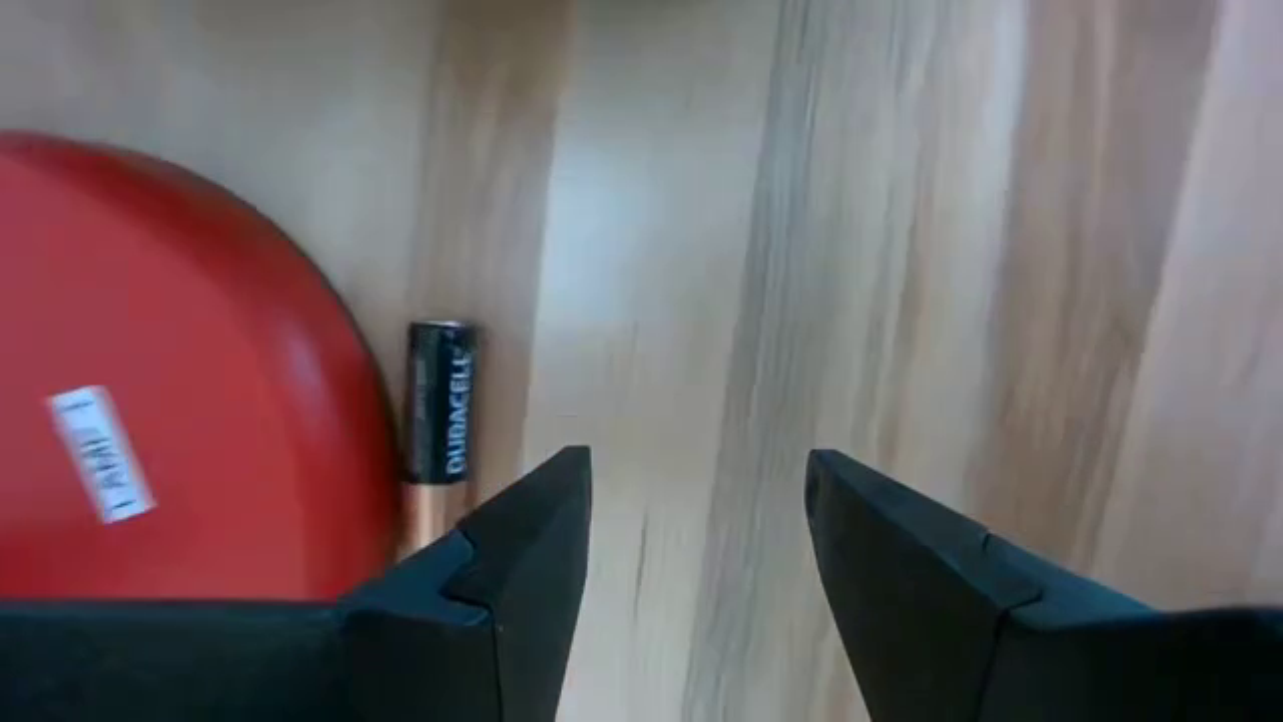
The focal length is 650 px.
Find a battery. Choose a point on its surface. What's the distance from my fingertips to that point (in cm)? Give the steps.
Where the fingertips would meet: at (706, 482), depth ≈ 11.0 cm
Battery: at (444, 339), depth ≈ 14.5 cm
Forward = object depth − fingertip depth = 14.5 − 11.0 = 3.5 cm
Right of the fingertips ≈ -5.5 cm
Down from the fingertips ≈ -2.5 cm
Total distance = √(forward² + right² + down²) = √(3.5² + (-5.5)² + (-2.5)²) = 7.0 cm
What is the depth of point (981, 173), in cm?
14.4
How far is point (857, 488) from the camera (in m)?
0.09
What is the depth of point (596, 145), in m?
0.15
